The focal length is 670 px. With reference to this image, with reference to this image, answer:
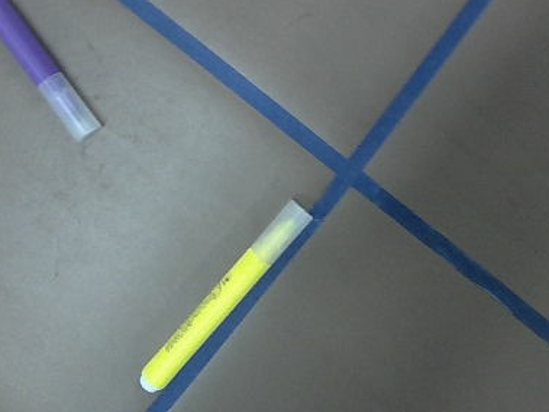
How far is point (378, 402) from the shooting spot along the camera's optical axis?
351mm

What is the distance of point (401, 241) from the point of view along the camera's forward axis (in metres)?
0.334

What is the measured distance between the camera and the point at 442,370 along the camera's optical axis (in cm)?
34.7

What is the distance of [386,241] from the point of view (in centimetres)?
33.4

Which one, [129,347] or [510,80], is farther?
[129,347]

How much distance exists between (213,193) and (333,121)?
6.9 cm

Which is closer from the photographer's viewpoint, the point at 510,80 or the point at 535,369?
the point at 510,80

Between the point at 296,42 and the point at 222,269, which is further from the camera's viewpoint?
the point at 222,269

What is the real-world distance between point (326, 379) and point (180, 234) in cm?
10.6

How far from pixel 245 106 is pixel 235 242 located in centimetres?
6.8

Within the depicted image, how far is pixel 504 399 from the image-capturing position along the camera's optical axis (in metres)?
0.349

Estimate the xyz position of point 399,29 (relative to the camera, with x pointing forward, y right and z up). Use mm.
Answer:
(316, 59, 84)

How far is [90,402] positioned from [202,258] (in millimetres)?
99

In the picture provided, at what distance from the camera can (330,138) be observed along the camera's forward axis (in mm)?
326

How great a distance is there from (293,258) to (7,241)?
0.476 ft

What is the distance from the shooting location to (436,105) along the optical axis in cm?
32.2

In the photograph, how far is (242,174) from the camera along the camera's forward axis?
12.98 inches

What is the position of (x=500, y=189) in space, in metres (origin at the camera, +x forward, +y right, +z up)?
(0.329, 0.111, 0.008)

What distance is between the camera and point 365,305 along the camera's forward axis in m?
0.341

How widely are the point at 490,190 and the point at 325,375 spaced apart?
12.5cm

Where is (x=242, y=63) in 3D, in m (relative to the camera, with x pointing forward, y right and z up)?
(0.320, -0.015, 0.069)
